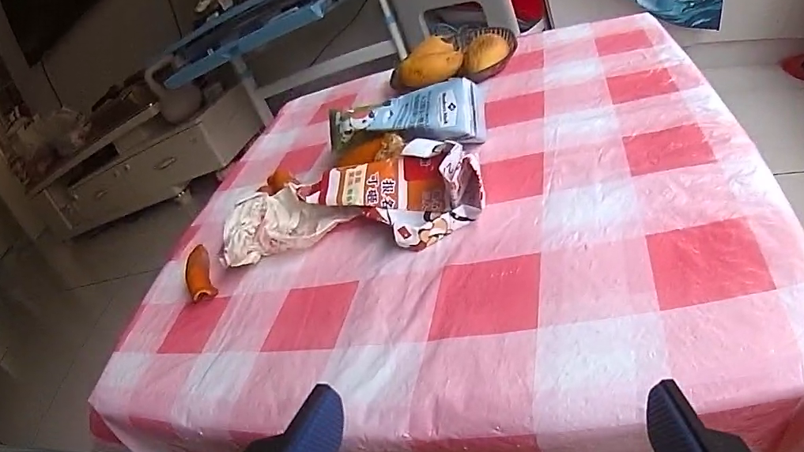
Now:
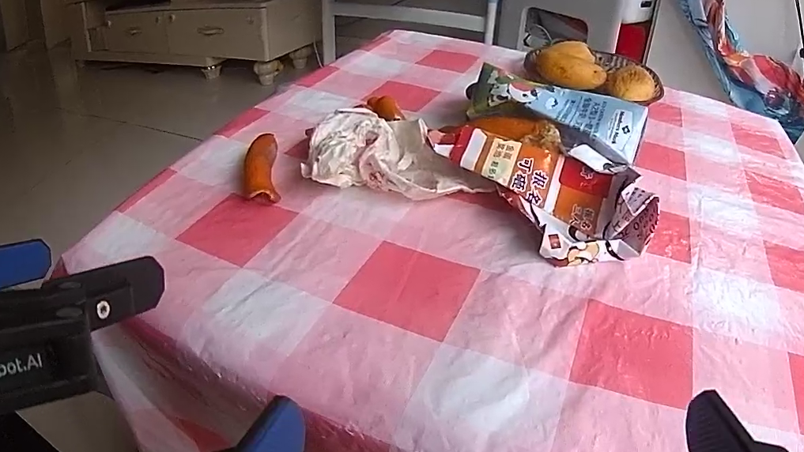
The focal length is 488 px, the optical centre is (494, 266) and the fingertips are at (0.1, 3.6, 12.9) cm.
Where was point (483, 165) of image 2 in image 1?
[342, 196]
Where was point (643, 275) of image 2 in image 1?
[494, 225]
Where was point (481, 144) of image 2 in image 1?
[337, 180]
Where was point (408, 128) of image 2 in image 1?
[289, 193]
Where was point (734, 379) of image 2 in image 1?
[584, 285]
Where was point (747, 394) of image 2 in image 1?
[597, 293]
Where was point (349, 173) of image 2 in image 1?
[255, 249]
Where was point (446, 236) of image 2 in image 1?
[334, 265]
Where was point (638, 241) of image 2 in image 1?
[474, 200]
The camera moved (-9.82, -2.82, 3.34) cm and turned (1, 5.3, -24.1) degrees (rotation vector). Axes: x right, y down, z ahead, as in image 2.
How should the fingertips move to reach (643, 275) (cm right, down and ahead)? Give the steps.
Match in image 1: (494, 225)
Lens distortion: small
With the camera's turn undone = (494, 225) rotated by (-1, -5.3, 24.1) degrees = (465, 227)
Parallax in x = 465 − 643 = -178 px
Pixels from centre = 465 − 494 = -29 px
Depth = (focal length × move right − pixels from centre × move ahead) / parallax = (488 × (-9.82) − (-29) × 3.34) / (-178) = (-4792.16 − (-96.86)) / (-178) = -4695.3 / (-178) = 26.4 cm
Right of the camera ≈ 8.3 cm
Down from the camera ≈ 0.5 cm
Offset = (right, down, depth) − fingertips = (8.3, 0.5, 26.4) − (0.1, 3.6, 12.9) = (8.2, -3.1, 13.5) cm
Would closing now pinch that exact spot? no
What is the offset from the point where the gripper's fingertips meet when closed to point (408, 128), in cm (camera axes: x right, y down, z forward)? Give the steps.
Match in image 1: (289, 193)
Lens distortion: too large to triangulate
Depth ≈ 30.0 cm
Right of the camera ≈ -5.5 cm
Down from the camera ≈ -8.8 cm
Offset = (right, down, depth) − fingertips = (-5.5, -8.8, 30.0) − (0.1, 3.6, 12.9) = (-5.6, -12.4, 17.1) cm
Would closing now pinch that exact spot? no
